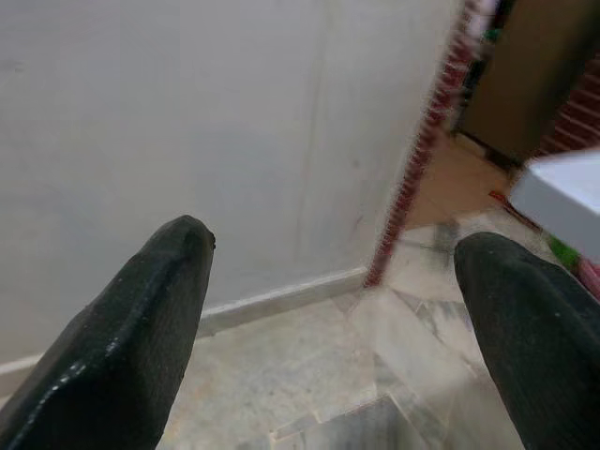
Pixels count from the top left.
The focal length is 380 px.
> Depth to the spot at (310, 424), please. Answer in inches. A rough figure will do. Say it as you would aloud.
Thirty-four inches
> Depth of the spot at (142, 268) from the viewer in inches? A rough figure will do. Say it as you would aloud.
Three inches
> Let me know the depth of the spot at (533, 404). Answer in inches. A rough figure will do. Say it as you would aloud.
Three inches
> Is the spot at (385, 312) in excess of 30 inches from the lens? (Y/N)
Y
> what depth is the spot at (384, 280) at
Answer in inches. A rough figure will do. Say it as you would aloud.
Forty-eight inches
> How far is the spot at (324, 344) from where the picture was taken in inches? A rough figure will do. Say it as you would aloud.
Forty inches
> Compute the depth of the spot at (344, 190) in camera coordinates. Answer in inches. A rough figure will do. Say it as you would aloud.
Thirty-six inches
> Can you measure the spot at (533, 404) to the spot at (385, 312) in inches? A rough figure will do. Say it as you would aloud.
Forty-four inches
